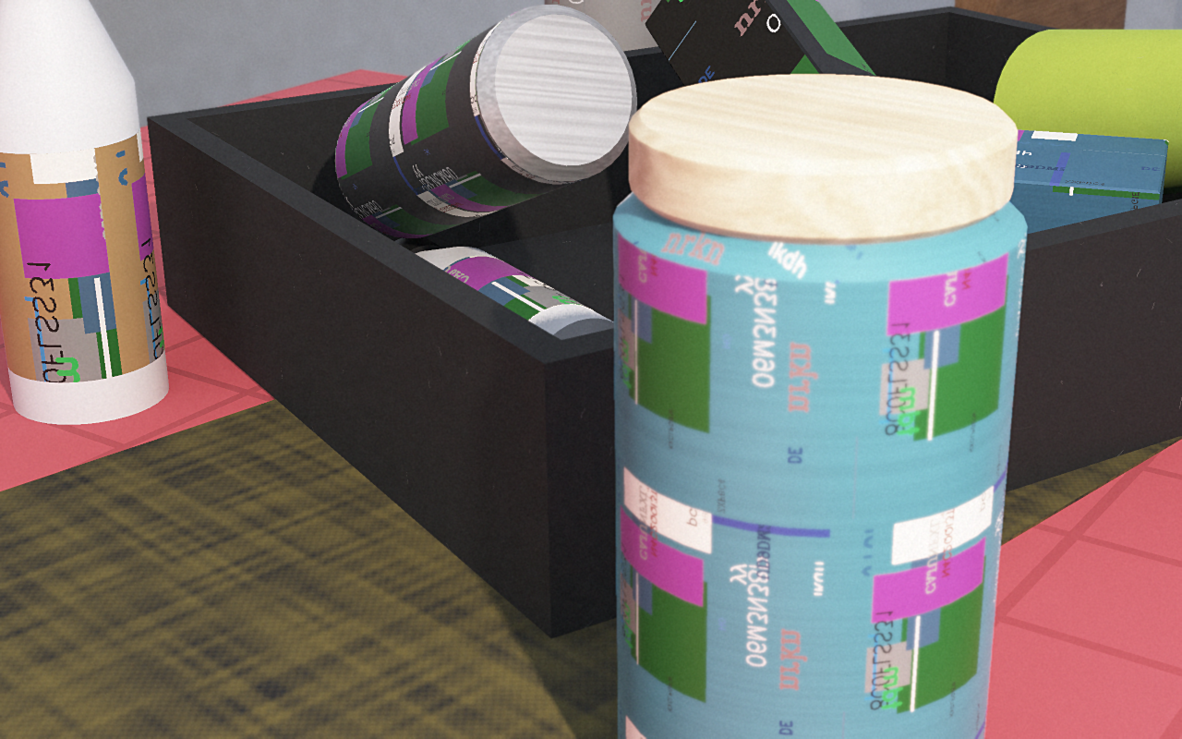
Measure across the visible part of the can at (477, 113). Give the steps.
Physical size ≈ 5.2 cm
Edges: (442, 55), (528, 199)
Size in pixels = √((528 − 442)² + (199 − 55)²) = 168 px
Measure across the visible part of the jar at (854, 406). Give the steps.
Physical size ≈ 7.5 cm
Edges: (615, 406), (1011, 406)
Size in pixels = 1011 − 615 = 396 px
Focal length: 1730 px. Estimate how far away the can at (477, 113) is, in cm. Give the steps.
Distance = focal length × physical size / size in pixels = 1730 × 5.2 / 168 = 53.5 cm
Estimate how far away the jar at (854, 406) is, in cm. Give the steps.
Distance = focal length × physical size / size in pixels = 1730 × 7.5 / 396 = 32.8 cm
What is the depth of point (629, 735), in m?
0.36
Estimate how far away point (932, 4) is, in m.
3.65
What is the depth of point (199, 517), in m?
0.50
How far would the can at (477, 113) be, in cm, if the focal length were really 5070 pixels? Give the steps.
Distance = focal length × physical size / size in pixels = 5070 × 5.2 / 168 = 156.9 cm
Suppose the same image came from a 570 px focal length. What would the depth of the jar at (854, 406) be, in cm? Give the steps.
Distance = focal length × physical size / size in pixels = 570 × 7.5 / 396 = 10.8 cm
